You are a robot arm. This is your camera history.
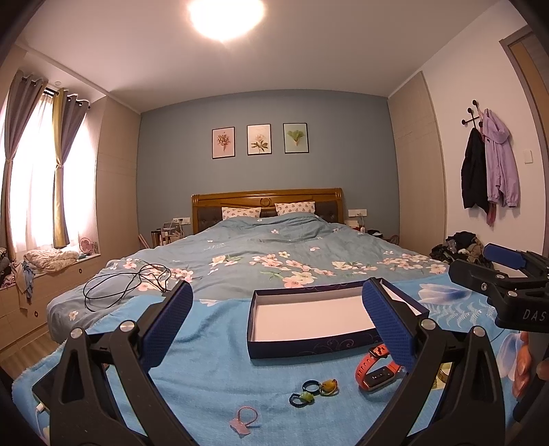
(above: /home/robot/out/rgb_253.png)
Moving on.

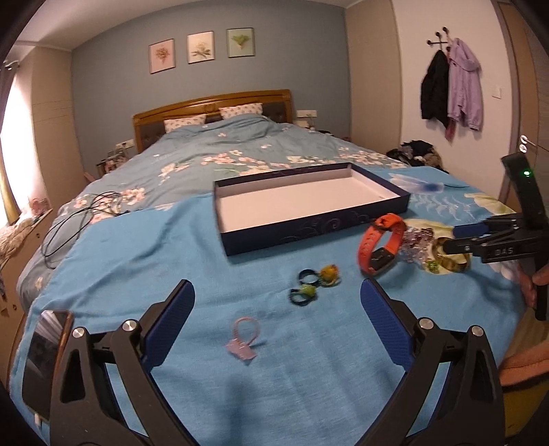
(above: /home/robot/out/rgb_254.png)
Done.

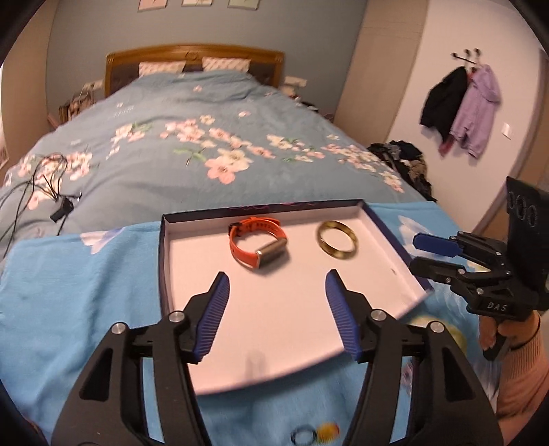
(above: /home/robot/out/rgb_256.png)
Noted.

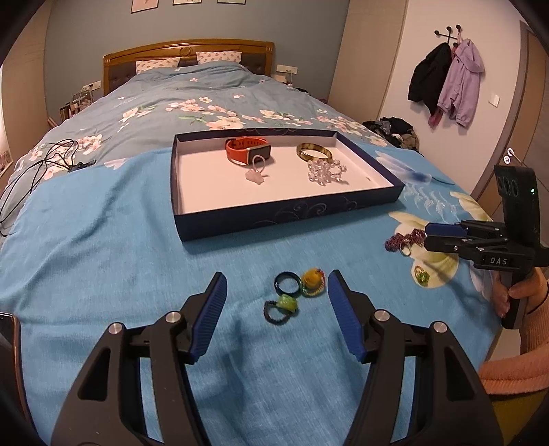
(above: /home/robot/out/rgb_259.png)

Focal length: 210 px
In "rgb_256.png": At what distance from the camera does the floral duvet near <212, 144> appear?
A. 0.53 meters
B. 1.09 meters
A
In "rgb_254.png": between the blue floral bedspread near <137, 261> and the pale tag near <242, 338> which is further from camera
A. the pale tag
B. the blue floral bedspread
B
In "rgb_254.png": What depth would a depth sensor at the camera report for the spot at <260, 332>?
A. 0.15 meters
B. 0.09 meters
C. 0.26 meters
A
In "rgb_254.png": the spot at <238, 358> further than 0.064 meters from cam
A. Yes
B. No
A
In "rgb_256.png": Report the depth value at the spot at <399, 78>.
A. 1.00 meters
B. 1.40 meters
B
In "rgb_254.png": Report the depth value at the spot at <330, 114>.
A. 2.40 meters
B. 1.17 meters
A
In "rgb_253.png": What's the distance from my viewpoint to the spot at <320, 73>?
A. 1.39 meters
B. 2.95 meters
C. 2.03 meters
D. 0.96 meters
C
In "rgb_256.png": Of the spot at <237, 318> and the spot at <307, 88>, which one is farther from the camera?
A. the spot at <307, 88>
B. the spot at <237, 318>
A
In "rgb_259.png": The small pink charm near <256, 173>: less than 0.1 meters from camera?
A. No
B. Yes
A
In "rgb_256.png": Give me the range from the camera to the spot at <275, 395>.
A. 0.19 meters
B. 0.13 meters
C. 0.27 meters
B
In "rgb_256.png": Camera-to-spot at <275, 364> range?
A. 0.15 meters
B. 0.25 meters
A
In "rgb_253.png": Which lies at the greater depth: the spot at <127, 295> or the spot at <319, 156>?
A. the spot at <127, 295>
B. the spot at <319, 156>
B
